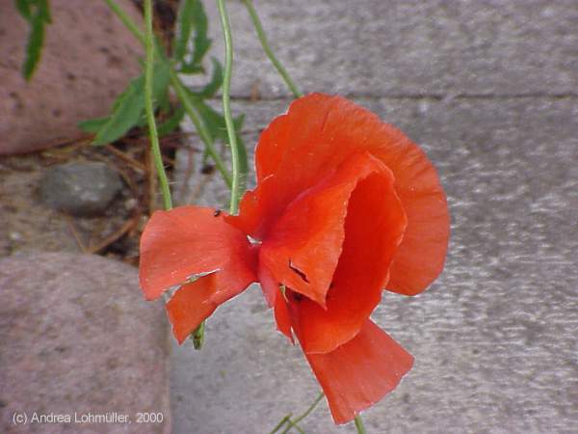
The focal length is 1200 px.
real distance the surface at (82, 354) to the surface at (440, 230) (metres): 0.14
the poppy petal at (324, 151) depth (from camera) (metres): 0.27
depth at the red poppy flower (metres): 0.26
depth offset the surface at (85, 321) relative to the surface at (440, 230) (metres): 0.10
